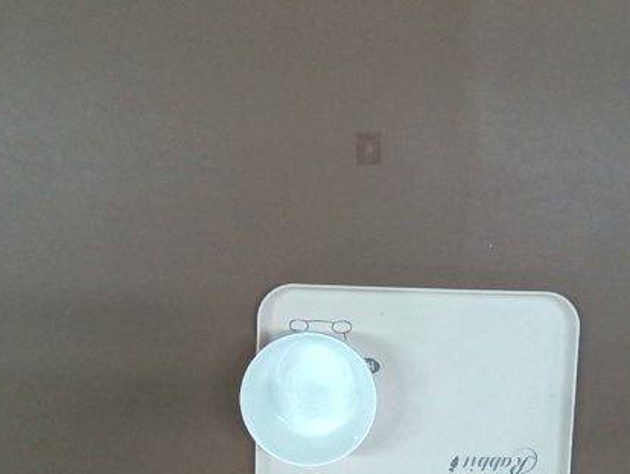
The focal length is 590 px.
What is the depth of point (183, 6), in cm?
54.0
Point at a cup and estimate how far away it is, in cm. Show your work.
Location: (309, 386)
Opposite edges: (241, 398), (375, 398)
Apparent span = 375 - 241 = 134 px
Physical span ~ 11.8 cm
Depth = focal length * physical span / apparent span = 590 * 11.8 / 134 = 52.0 cm
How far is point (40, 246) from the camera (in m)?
0.558
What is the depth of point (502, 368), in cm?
56.8
